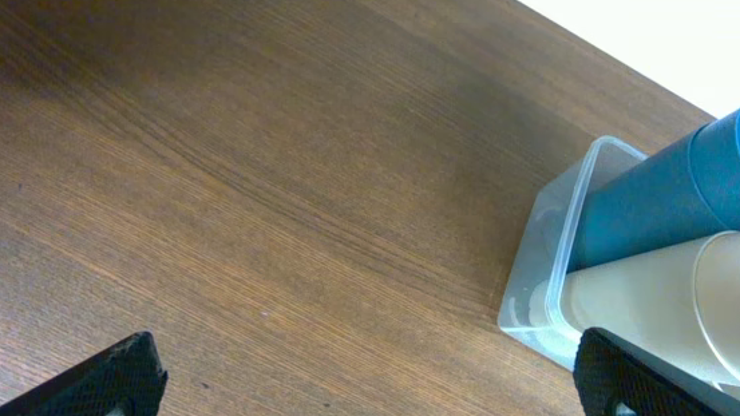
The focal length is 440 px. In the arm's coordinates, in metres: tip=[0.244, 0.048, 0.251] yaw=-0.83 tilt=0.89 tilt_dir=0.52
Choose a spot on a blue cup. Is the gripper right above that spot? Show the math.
Blue cup: pixel (715, 185)
Spot straight below the gripper: (278, 375)
Gap right in the picture ~ 0.242 m
Gap up in the picture ~ 0.108 m
Picture right, in the arm's axes = (cos(yaw), sin(yaw)) = (cos(-0.83), sin(-0.83)) = (0.675, -0.738)
Picture up, in the arm's axes = (-sin(yaw), cos(yaw)) = (0.738, 0.675)
Move = gap right * picture right + gap up * picture up = 0.242 * (0.675, -0.738) + 0.108 * (0.738, 0.675) = (0.243, -0.106) m
Goal = tip + move = (0.244, 0.048) + (0.243, -0.106) = (0.487, -0.058) m
Distance to move = sqrt(0.243**2 + (-0.106)**2) = 0.265 m
Lined up (within 0.02 m)? 0.265 >= 0.02, so no
